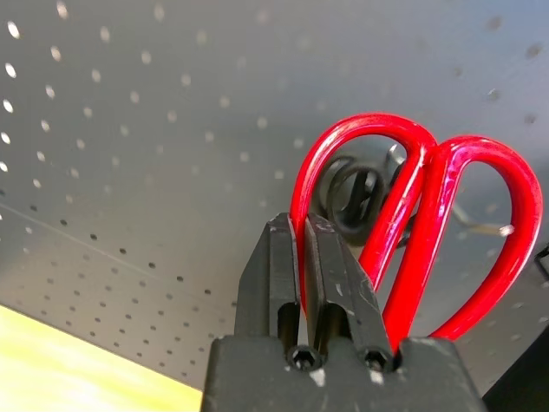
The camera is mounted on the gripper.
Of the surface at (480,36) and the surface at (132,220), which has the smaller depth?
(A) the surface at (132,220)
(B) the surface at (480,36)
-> B
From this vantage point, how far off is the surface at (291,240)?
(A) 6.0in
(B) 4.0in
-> B
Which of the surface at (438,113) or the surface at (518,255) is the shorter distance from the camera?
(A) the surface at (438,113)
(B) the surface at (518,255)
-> B
